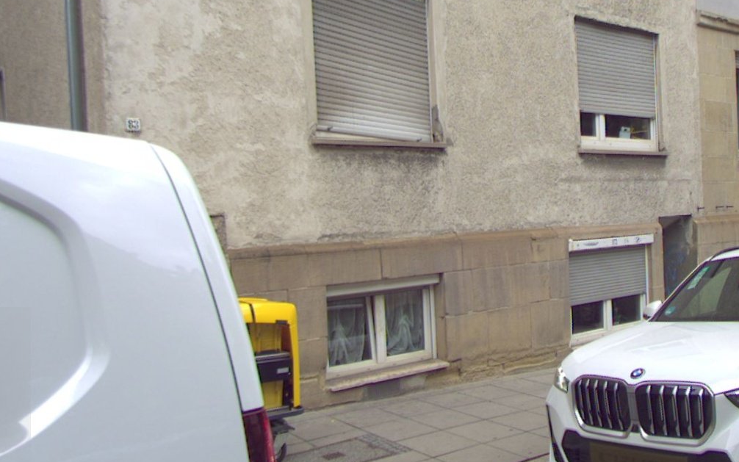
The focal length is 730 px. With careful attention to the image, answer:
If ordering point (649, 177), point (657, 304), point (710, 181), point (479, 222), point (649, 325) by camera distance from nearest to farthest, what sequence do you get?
1. point (649, 325)
2. point (657, 304)
3. point (479, 222)
4. point (649, 177)
5. point (710, 181)

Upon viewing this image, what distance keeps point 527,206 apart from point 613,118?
3.83 meters

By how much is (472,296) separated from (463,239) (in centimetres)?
62

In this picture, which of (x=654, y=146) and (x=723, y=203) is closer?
(x=654, y=146)

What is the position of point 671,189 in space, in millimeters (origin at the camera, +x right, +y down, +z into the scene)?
(4421, -574, 10215)

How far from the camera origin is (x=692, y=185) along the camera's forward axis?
10.5m

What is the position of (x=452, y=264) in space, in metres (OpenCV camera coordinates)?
(0.93, 0.34, 7.79)

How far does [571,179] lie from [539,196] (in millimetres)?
625

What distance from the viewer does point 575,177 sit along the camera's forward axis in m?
9.05

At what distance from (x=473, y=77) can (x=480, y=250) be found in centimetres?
187

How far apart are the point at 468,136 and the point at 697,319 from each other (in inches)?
160

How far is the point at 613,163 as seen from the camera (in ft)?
31.0

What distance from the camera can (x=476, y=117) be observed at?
8.12m

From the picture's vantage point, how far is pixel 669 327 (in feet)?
14.4

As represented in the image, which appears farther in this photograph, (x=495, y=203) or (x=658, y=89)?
(x=658, y=89)

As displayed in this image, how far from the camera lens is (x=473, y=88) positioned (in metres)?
8.10

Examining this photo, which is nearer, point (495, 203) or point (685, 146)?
point (495, 203)

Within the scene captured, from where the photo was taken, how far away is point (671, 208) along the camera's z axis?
1016 centimetres

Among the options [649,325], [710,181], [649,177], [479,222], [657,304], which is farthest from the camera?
[710,181]

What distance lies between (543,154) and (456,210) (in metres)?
1.57

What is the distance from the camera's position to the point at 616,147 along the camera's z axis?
371 inches

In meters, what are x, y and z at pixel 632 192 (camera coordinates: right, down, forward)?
(3.65, -0.50, 9.68)

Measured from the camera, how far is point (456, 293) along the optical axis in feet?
25.6
